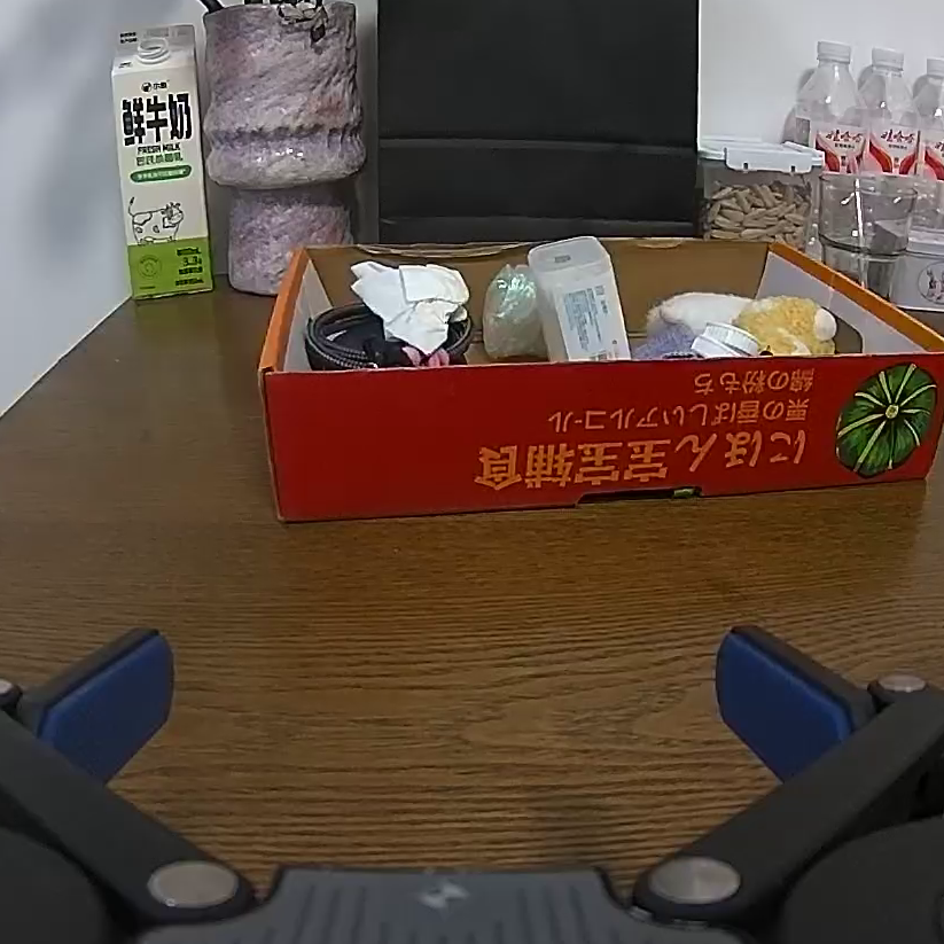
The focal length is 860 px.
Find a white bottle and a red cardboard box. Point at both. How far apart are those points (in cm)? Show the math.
White bottle: pixel (578, 313), depth ≈ 43.1 cm
Red cardboard box: pixel (605, 449), depth ≈ 36.6 cm
Offset across the image ≈ 6.7 cm
Depth offset = 43.1 − 36.6 = 6.5 cm
Distance = √(offset across the image² + depth offset²) = √(6.7² + 6.5²) = 9.3 cm
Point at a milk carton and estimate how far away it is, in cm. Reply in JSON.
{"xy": [160, 162], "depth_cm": 66.6}
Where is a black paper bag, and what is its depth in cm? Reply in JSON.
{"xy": [538, 70], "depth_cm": 62.5}
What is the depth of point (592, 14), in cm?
60.4
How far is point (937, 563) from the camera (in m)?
0.328
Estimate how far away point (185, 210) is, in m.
0.688
